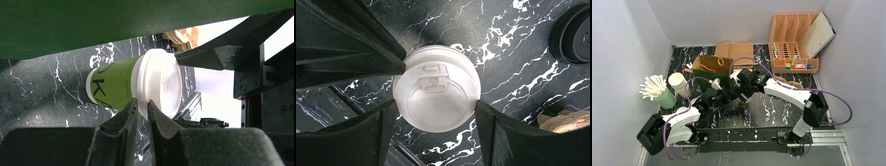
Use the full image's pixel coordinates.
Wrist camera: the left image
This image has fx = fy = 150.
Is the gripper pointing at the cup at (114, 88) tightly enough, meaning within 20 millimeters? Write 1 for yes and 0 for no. 0
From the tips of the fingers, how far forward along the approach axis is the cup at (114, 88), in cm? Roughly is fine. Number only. 2
